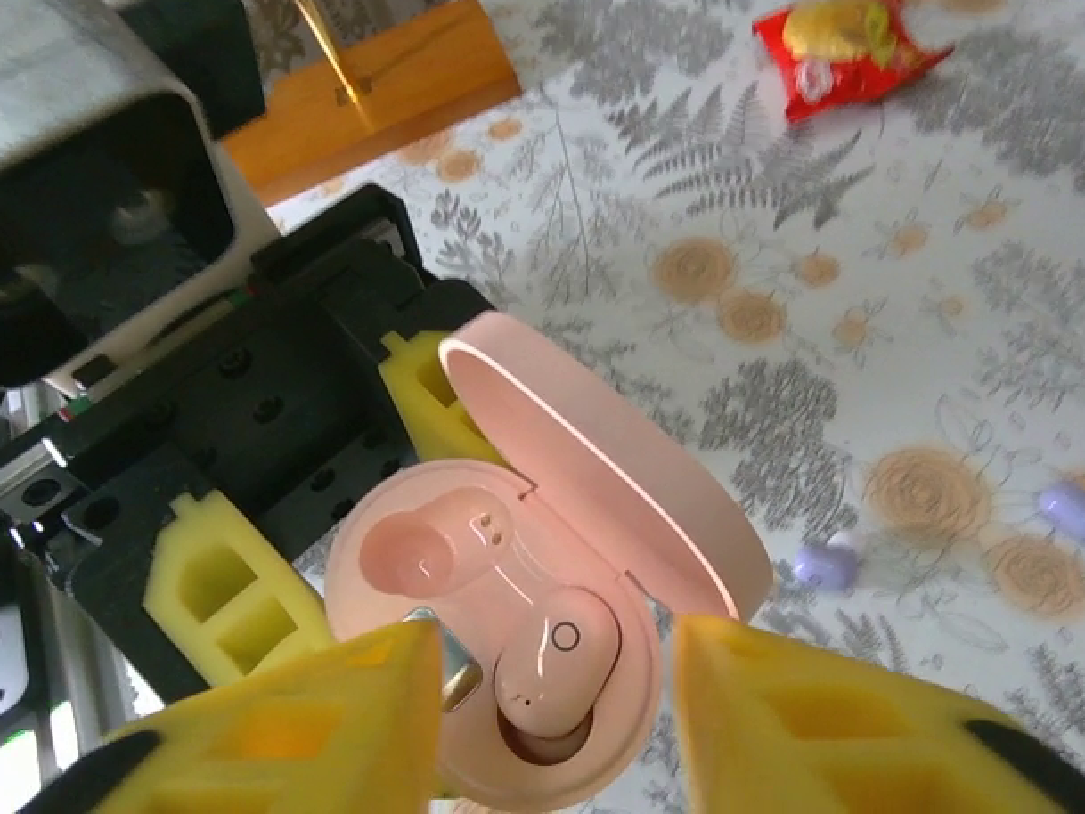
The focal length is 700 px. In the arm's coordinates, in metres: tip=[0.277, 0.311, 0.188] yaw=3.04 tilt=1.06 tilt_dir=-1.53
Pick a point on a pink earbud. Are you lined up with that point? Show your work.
Pink earbud: at (554, 667)
Going straight down, the gripper lands at: (570, 662)
Offset right in the image ≈ -0.003 m
Offset up in the image ≈ 0.000 m
Image right, in the arm's axes = (cos(yaw), sin(yaw)) = (cos(3.04), sin(3.04)) = (-0.995, 0.101)
Image up, in the arm's axes = (-sin(yaw), cos(yaw)) = (-0.101, -0.995)
Move = offset right × image right + offset up × image up = -0.003 × (-0.995, 0.101) + 0.000 × (-0.101, -0.995) = (0.003, 0.000) m
Target = tip + move = (0.277, 0.311) + (0.003, 0.000) = (0.280, 0.311) m
Distance to move = √(0.003² + 0.000²) = 0.003 m
Lined up (within 0.02 m)? 0.003 < 0.02, so yes
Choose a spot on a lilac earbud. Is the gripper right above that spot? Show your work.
Lilac earbud: at (1076, 512)
Going straight down, the gripper lands at: (570, 662)
Offset right in the image ≈ 0.141 m
Offset up in the image ≈ 0.070 m
Image right, in the arm's axes = (cos(yaw), sin(yaw)) = (cos(3.04), sin(3.04)) = (-0.995, 0.101)
Image up, in the arm's axes = (-sin(yaw), cos(yaw)) = (-0.101, -0.995)
Move = offset right × image right + offset up × image up = 0.141 × (-0.995, 0.101) + 0.070 × (-0.101, -0.995) = (-0.147, -0.055) m
Target = tip + move = (0.277, 0.311) + (-0.147, -0.055) = (0.130, 0.256) m
Distance to move = √((-0.147)² + (-0.055)²) = 0.157 m
Lined up (within 0.02 m)? 0.157 ≥ 0.02, so no
